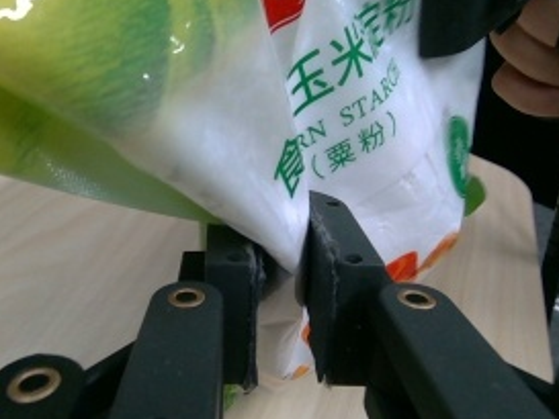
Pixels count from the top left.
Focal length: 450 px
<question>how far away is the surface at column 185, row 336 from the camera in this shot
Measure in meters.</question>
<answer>about 0.062 meters</answer>
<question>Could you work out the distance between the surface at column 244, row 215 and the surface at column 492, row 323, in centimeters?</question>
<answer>about 21.5 centimeters</answer>
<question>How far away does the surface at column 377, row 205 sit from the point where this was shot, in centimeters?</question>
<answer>about 12.6 centimeters</answer>
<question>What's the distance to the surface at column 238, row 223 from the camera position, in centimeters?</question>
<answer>about 8.3 centimeters</answer>
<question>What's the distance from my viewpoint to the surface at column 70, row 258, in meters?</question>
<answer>about 0.199 meters</answer>
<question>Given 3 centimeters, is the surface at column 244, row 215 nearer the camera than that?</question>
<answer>no</answer>
